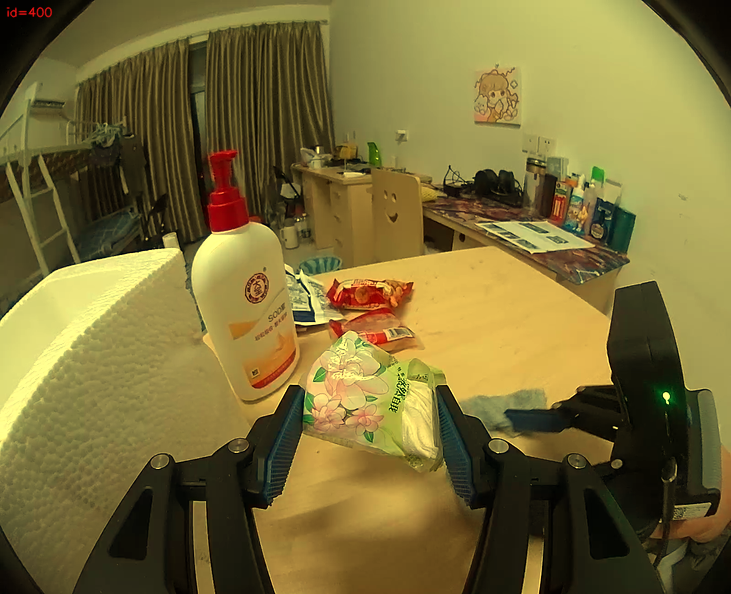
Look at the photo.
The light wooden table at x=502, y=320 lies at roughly 12.8 inches from the camera.
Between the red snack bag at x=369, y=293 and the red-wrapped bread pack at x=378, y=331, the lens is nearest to the red-wrapped bread pack.
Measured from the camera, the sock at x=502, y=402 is 8.3 inches away.
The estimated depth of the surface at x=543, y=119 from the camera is 29.5 inches.
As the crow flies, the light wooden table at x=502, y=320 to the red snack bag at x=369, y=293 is 6.7 inches.
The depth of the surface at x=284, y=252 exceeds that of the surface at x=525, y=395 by 86.2 inches.
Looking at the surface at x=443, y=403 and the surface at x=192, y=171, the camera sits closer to the surface at x=443, y=403.
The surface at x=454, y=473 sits 3.2 inches from the camera.
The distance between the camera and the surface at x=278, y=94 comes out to 93.0 inches.
